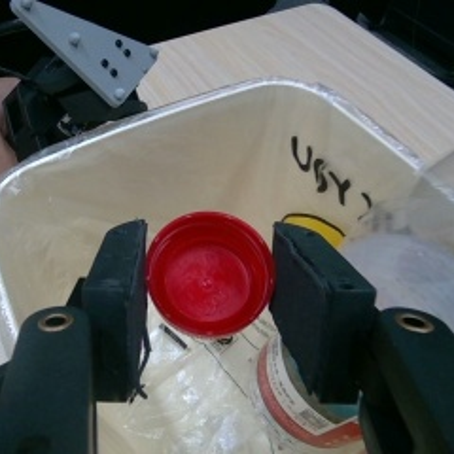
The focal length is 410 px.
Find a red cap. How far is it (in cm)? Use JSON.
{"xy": [210, 284], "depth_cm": 9.6}
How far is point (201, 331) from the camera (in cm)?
9.0
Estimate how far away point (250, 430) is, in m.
0.230
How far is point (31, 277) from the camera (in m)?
0.166
